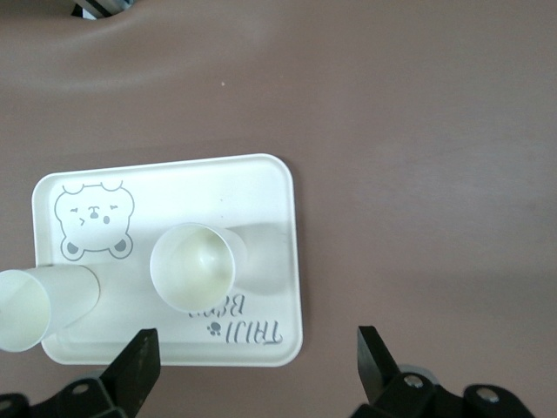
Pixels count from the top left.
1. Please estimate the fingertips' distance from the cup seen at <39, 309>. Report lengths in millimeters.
Roughly 301 mm.
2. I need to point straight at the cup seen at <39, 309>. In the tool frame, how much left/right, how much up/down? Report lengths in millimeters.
236 mm left and 63 mm down.
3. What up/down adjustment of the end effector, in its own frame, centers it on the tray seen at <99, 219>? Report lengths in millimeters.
22 mm up.
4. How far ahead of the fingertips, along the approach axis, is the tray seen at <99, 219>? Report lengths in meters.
Approximately 0.231 m.
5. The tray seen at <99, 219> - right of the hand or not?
nope
